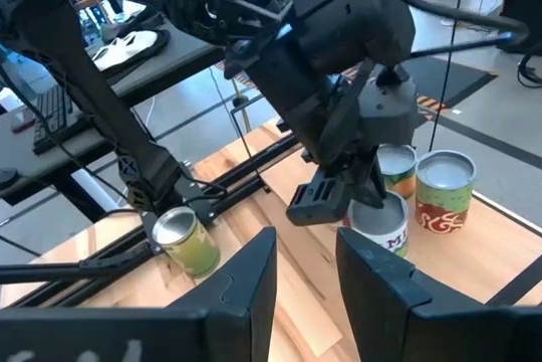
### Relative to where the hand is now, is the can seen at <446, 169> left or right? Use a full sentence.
Relative to the gripper, the can seen at <446, 169> is on the right.

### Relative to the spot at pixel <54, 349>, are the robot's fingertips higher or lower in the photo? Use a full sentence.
In the photo, the robot's fingertips appear higher than the spot at pixel <54, 349>.

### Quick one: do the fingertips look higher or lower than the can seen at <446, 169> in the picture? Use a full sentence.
In the picture, the fingertips appear lower than the can seen at <446, 169>.

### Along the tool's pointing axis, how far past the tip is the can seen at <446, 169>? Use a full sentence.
Moving straight along its axis, the tool tip reaches the level of the can seen at <446, 169> after 26.7 cm.

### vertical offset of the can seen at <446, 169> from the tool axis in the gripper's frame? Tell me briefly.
Shift 6.3 cm down.

